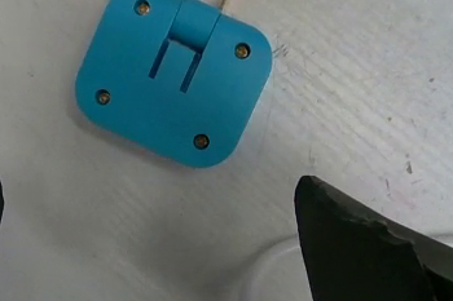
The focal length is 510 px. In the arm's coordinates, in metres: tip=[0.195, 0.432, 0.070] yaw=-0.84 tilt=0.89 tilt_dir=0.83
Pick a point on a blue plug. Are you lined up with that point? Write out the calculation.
Blue plug: at (172, 75)
Spot straight below the gripper: (169, 172)
Gap right in the picture ≈ 0.003 m
Gap up in the picture ≈ 0.038 m
Picture right, in the arm's axes = (cos(yaw), sin(yaw)) = (cos(-0.84), sin(-0.84)) = (0.667, -0.745)
Picture up, in the arm's axes = (-sin(yaw), cos(yaw)) = (0.745, 0.667)
Move = gap right × picture right + gap up × picture up = 0.003 × (0.667, -0.745) + 0.038 × (0.745, 0.667) = (0.030, 0.023) m
New position = tip + move = (0.195, 0.432) + (0.030, 0.023) = (0.225, 0.455) m
Distance to move = √(0.030² + 0.023²) = 0.038 m
Lined up (within 0.02 m)? 0.038 ≥ 0.02, so no
